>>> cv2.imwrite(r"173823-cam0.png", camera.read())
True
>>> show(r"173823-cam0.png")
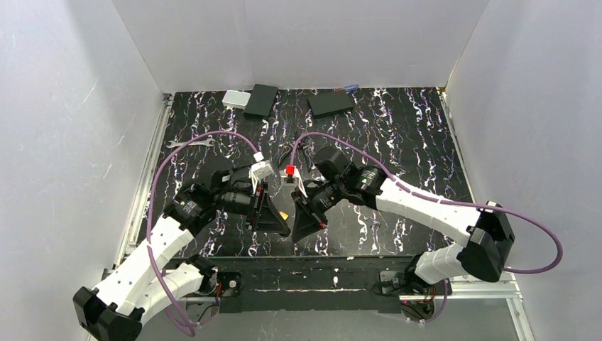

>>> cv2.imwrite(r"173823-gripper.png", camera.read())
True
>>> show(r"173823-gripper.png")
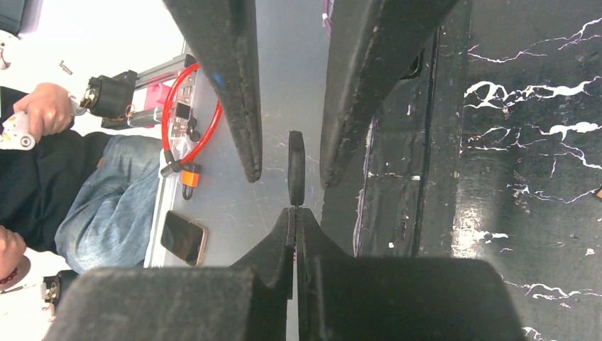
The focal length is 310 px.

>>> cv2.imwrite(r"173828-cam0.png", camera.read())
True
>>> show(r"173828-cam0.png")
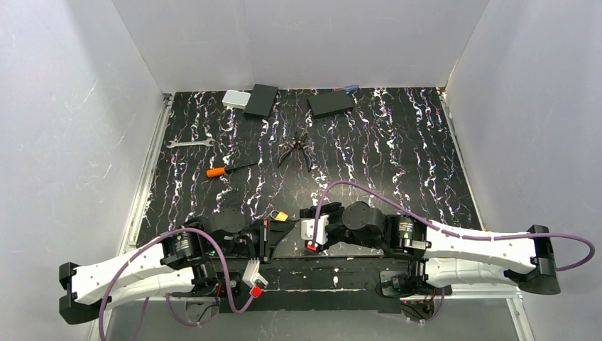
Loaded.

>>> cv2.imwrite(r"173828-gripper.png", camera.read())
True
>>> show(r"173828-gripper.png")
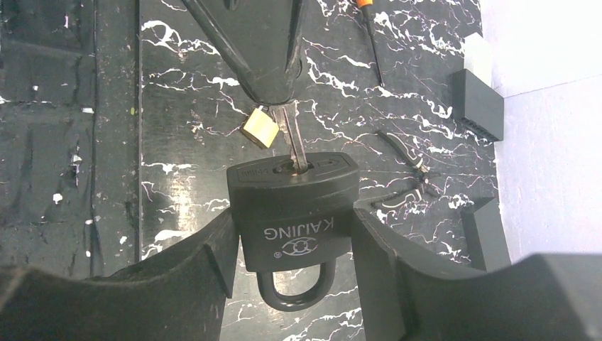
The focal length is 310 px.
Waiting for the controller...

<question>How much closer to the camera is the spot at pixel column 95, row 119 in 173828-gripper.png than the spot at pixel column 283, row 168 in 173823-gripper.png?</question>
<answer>185 mm</answer>
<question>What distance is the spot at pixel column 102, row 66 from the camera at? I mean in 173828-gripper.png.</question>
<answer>Approximately 278 mm</answer>
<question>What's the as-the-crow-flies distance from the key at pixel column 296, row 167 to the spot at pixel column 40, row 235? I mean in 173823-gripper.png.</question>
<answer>Approximately 1095 mm</answer>
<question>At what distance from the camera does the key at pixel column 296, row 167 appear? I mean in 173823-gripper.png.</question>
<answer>Approximately 117 mm</answer>
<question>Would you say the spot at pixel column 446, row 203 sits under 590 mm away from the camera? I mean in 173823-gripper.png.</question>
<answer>Yep</answer>
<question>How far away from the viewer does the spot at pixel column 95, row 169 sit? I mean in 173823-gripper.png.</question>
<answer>Approximately 920 mm</answer>
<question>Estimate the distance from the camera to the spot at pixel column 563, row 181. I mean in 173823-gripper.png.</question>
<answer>Approximately 246 mm</answer>
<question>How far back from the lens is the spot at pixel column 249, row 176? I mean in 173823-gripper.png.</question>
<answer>Approximately 108 mm</answer>
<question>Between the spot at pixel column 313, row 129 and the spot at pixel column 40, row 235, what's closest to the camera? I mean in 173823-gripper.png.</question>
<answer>The spot at pixel column 313, row 129</answer>
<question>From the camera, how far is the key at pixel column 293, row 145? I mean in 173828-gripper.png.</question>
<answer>Approximately 126 mm</answer>
